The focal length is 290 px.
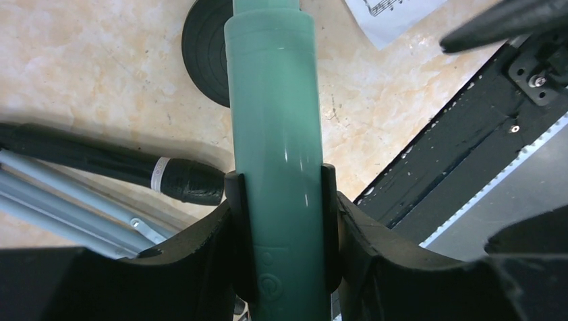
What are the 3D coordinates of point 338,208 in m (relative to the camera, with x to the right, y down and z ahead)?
(0.021, 0.019, 0.114)

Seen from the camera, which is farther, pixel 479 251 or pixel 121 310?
pixel 479 251

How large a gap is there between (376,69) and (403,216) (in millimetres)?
191

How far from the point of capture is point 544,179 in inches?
14.05

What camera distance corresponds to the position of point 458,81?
0.301 meters

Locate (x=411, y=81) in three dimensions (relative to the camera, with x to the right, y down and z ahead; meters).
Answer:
(0.132, -0.082, 0.298)

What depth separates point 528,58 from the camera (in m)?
0.287

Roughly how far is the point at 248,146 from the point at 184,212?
0.936ft

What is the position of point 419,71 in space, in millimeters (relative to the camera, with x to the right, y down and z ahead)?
(139, -92, 295)

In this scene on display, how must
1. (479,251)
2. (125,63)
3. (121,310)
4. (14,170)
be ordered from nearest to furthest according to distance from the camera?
(121,310) → (125,63) → (14,170) → (479,251)

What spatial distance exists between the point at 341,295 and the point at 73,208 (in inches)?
12.75

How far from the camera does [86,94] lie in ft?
0.936

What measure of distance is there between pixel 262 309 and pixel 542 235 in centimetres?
9.7

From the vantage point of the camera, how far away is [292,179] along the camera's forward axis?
0.310 feet

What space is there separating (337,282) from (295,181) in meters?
0.036

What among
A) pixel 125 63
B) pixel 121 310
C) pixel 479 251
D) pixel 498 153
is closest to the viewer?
pixel 121 310

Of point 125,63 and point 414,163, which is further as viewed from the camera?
point 414,163

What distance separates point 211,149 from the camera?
31.9 cm

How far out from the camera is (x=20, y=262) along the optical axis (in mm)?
34

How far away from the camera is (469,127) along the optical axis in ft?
1.056

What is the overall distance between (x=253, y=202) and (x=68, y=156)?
0.882 feet

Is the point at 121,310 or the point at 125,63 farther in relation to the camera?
the point at 125,63

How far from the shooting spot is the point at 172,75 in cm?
28.3
